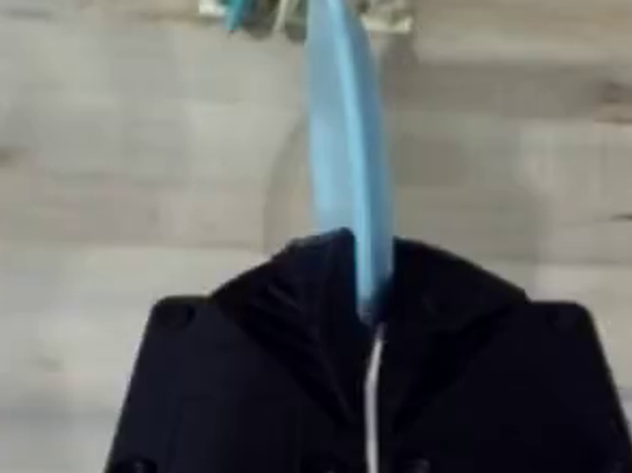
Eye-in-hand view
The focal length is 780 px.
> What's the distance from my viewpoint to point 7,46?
Somewhere near 47.6 centimeters.
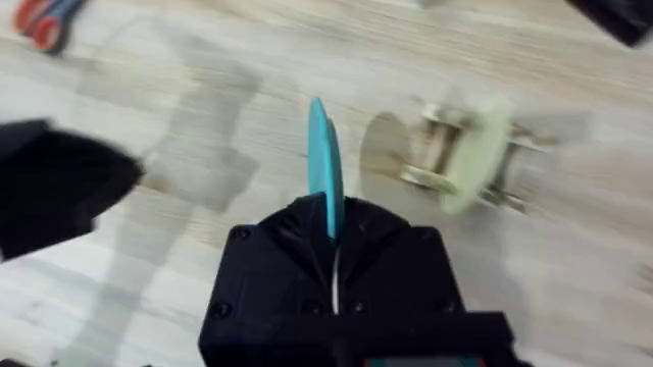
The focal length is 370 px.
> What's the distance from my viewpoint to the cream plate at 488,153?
Somewhere near 29.3 centimeters.
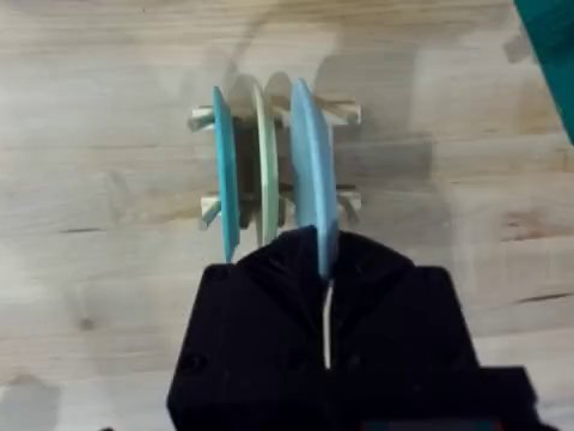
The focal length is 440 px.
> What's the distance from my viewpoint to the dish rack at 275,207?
Somewhere near 24.4 centimeters.
